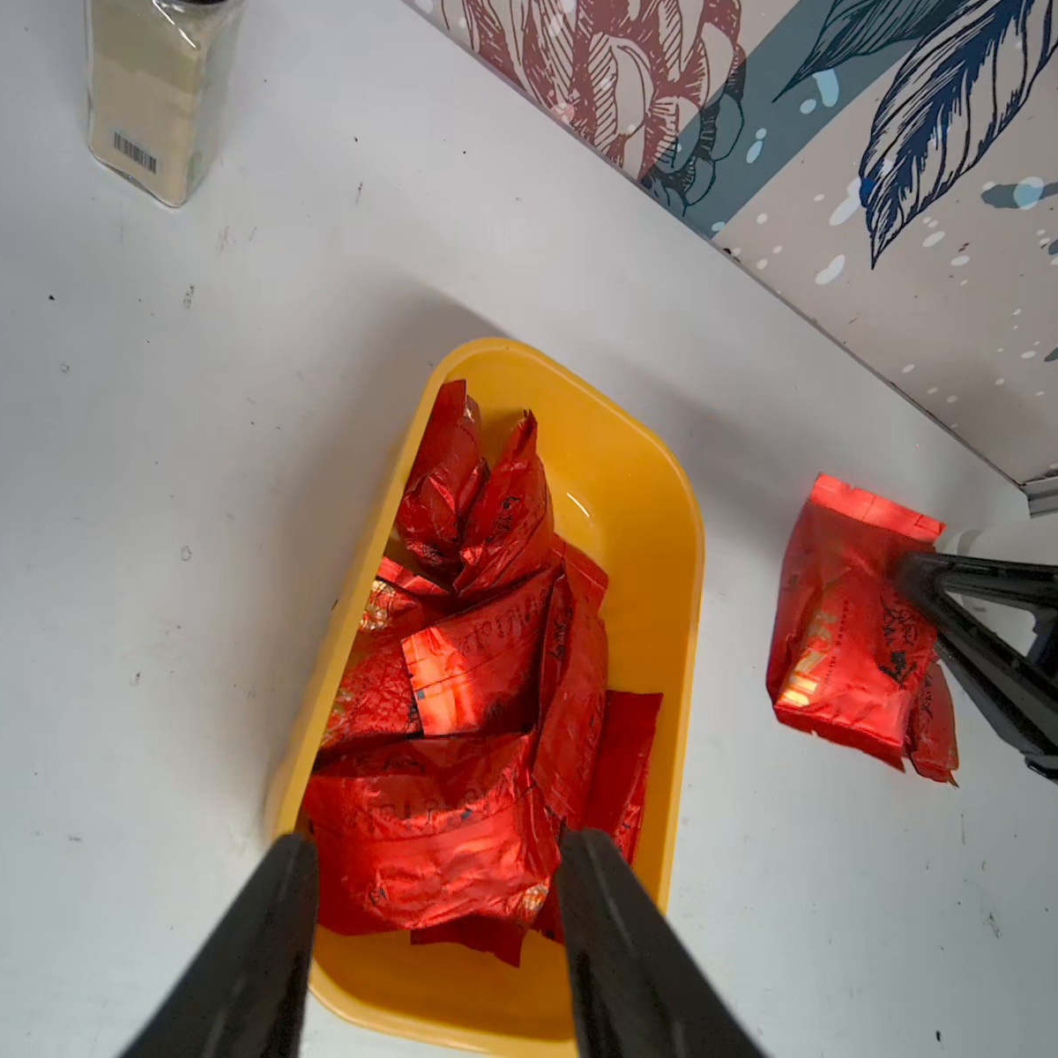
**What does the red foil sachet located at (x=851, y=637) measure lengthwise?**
3.7 inches

